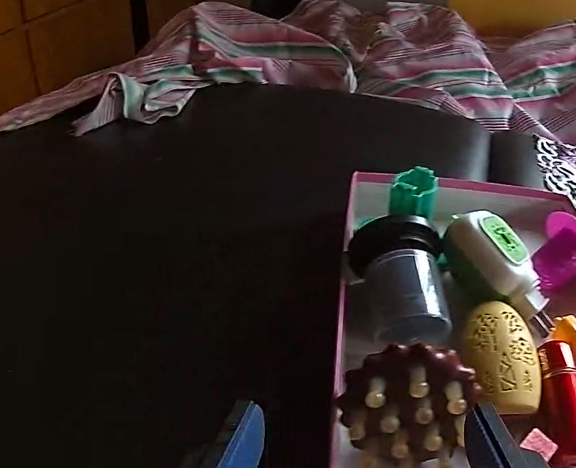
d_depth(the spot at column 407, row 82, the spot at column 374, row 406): 50.0 cm
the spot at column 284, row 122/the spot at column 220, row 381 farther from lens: The spot at column 284, row 122
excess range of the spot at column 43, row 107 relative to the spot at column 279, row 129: 18.1 cm
